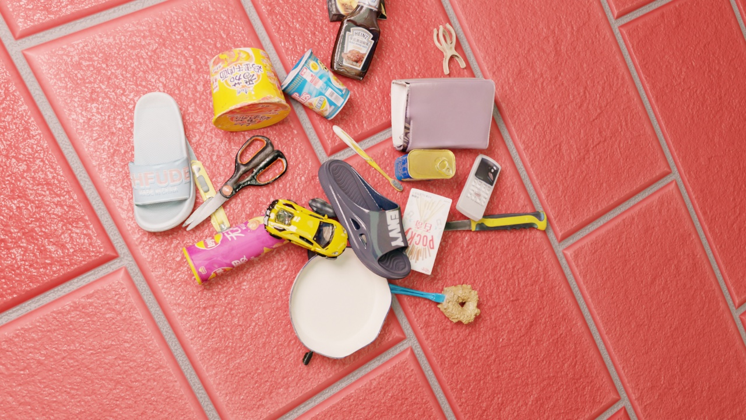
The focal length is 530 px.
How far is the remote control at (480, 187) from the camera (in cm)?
112.4
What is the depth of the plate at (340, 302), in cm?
99.8
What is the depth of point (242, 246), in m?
0.930
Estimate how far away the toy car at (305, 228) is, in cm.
94.1
